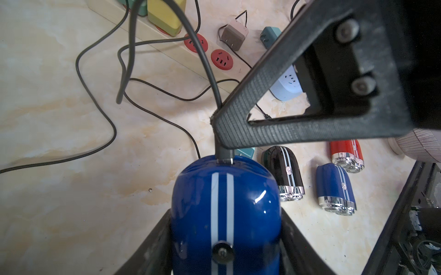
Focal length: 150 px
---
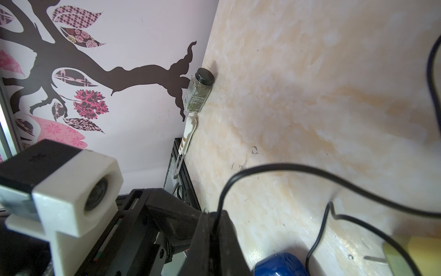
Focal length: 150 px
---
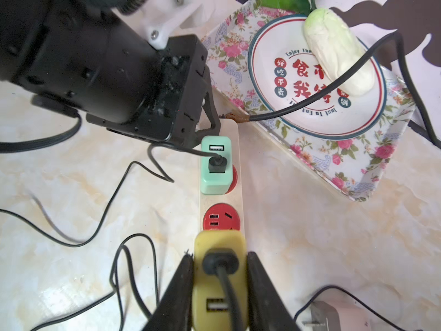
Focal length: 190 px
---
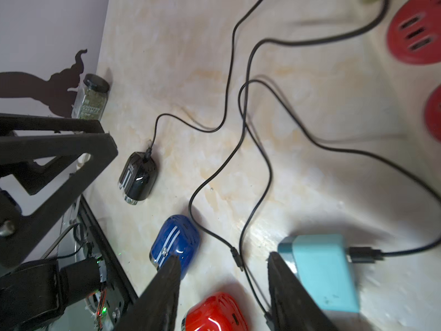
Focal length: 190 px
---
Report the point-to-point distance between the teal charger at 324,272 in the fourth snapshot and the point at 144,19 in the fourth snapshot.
roughly 40.8 cm
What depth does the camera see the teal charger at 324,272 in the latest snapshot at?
roughly 12.6 cm
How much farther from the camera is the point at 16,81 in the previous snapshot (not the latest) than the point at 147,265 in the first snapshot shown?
2.0 cm
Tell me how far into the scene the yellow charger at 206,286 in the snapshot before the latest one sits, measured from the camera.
roughly 8.0 cm
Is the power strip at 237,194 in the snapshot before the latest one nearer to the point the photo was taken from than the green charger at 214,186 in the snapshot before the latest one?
no
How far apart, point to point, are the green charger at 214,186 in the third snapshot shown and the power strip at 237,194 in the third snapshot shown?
roughly 4.5 cm
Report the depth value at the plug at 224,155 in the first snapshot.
roughly 7.5 cm
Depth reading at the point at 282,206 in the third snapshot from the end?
roughly 20.0 cm
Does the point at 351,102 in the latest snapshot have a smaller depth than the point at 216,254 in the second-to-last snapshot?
no
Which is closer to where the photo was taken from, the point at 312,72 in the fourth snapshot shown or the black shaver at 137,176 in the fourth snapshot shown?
the point at 312,72 in the fourth snapshot shown
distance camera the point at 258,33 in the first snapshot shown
roughly 37.0 cm
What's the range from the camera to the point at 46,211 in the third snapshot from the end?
roughly 7.1 cm
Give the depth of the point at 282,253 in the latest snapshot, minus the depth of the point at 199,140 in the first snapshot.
-6.5 cm
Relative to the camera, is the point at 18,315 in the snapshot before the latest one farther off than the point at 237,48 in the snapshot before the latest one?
no
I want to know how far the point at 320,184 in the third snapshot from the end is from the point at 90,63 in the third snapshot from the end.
roughly 52.6 cm
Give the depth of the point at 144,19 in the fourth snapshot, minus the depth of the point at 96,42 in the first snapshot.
11.3 cm
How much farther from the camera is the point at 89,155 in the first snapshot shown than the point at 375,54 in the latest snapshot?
2.7 cm
